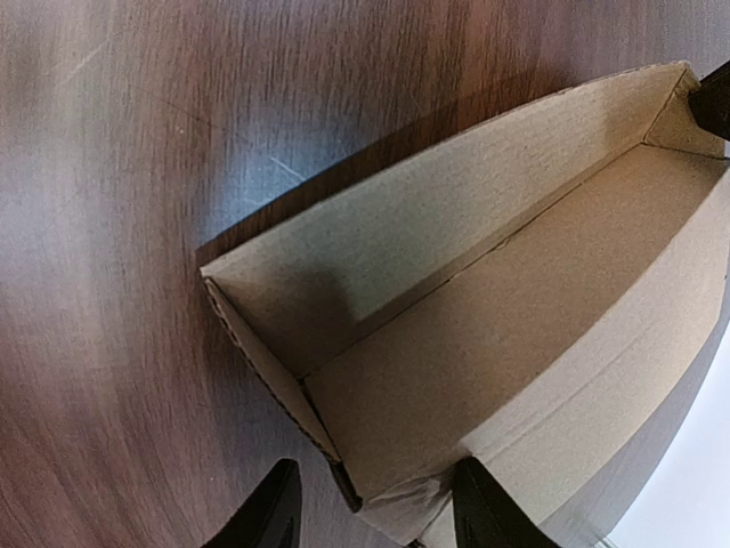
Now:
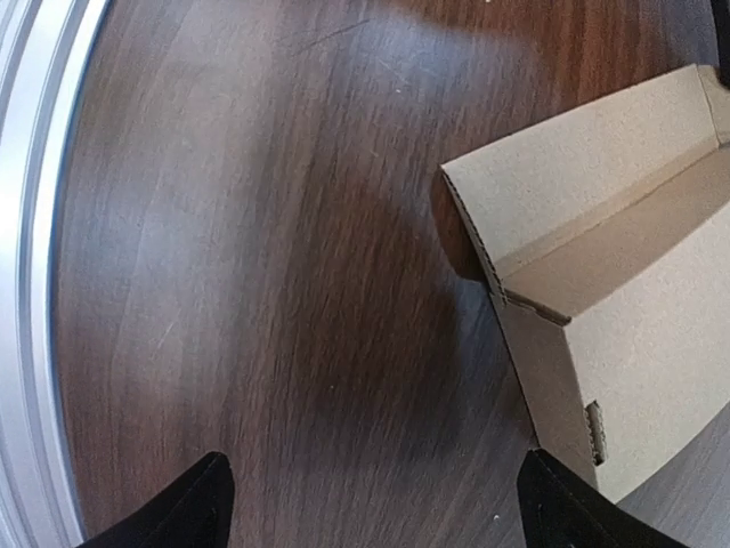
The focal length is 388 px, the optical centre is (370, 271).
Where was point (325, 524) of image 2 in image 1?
out of view
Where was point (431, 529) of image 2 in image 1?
out of view
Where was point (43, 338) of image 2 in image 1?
out of view
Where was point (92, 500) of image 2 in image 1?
out of view
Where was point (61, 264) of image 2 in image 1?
out of view
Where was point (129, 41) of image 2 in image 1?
out of view
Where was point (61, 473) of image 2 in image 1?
out of view
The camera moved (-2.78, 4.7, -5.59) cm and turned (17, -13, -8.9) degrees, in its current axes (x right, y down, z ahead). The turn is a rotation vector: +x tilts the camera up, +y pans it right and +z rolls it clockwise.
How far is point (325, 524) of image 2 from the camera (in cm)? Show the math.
Match in image 1: out of view, so can't triangulate
Estimated depth ≈ 14.9 cm
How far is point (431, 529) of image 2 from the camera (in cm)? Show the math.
Match in image 1: out of view, so can't triangulate
Estimated depth ≈ 15.4 cm
